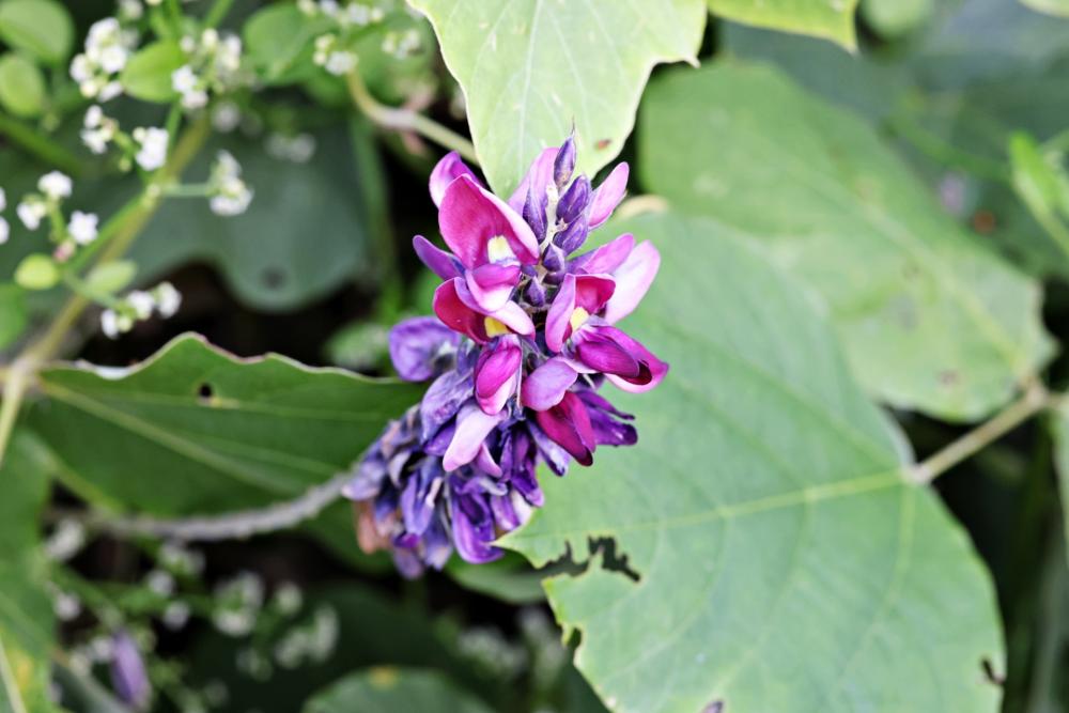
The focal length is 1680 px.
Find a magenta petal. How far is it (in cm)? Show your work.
Pixel: (481, 225)
Opposite edges: (442, 200), (537, 258)
Size in the image = √((537 - 442)² + (258 - 200)²) = 111 px
Real size ≈ 2.0 cm
Distance from the camera = focal length × real size / size in the image = 1680 × 2.0 / 111 = 30.3 cm
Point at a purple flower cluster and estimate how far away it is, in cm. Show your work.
Pixel: (505, 362)
Opposite edges: (415, 574), (572, 141)
Size in the image = √((572 - 415)² + (574 - 141)²) = 461 px
Real size ≈ 8.3 cm
Distance from the camera = focal length × real size / size in the image = 1680 × 8.3 / 461 = 30.2 cm
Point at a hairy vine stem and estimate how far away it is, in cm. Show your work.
Pixel: (227, 520)
Opposite edges: (90, 528), (340, 496)
Size in the image = √((340 - 90)² + (528 - 496)²) = 252 px
Real size ≈ 6.0 cm
Distance from the camera = focal length × real size / size in the image = 1680 × 6.0 / 252 = 40.0 cm
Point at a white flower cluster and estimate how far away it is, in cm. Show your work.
Pixel: (103, 59)
Opposite edges: (89, 97), (118, 19)
Size in the image = √((118 - 89)² + (97 - 19)²) = 83 px
Real size ≈ 1.8 cm
Distance from the camera = focal length × real size / size in the image = 1680 × 1.8 / 83 = 36.4 cm
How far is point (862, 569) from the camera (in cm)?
39.4
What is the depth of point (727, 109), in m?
0.457
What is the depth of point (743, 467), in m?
0.389
